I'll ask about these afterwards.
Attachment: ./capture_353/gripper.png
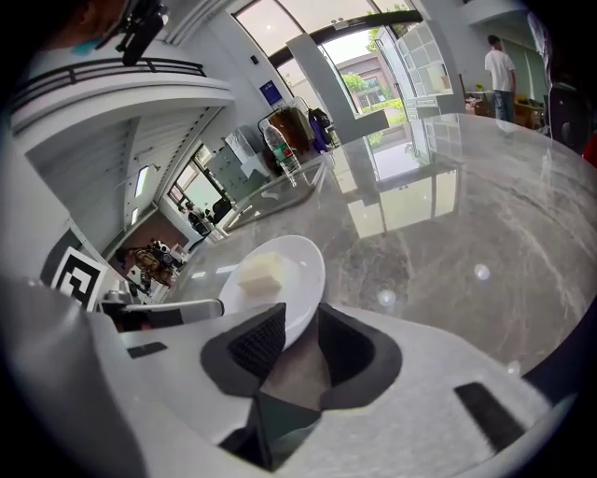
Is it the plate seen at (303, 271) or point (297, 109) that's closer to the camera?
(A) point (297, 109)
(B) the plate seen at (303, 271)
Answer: B
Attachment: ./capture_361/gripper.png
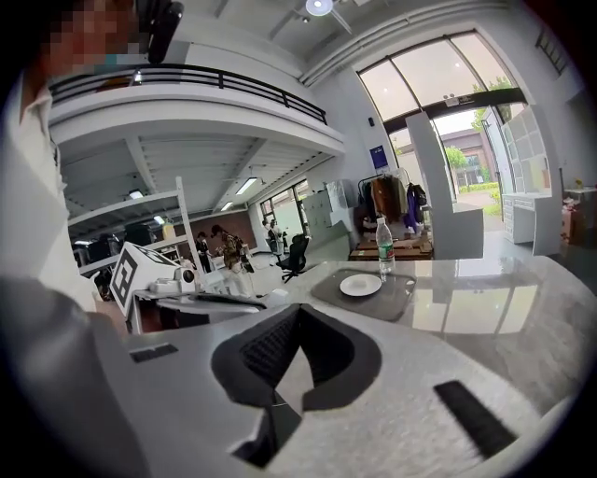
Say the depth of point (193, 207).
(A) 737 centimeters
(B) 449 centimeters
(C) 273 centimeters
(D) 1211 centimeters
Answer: B
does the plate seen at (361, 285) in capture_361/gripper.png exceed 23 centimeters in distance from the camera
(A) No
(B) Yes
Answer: B
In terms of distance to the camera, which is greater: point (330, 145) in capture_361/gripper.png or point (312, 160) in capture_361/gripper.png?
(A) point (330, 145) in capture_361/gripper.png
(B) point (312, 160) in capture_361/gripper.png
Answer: B
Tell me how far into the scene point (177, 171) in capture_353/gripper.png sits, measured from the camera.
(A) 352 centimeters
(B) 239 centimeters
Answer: A
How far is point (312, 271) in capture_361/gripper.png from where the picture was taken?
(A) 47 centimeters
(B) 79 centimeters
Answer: B
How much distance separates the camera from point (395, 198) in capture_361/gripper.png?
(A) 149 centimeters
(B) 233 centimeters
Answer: B
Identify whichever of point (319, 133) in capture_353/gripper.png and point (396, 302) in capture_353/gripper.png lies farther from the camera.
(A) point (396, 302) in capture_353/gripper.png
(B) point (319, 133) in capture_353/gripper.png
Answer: B
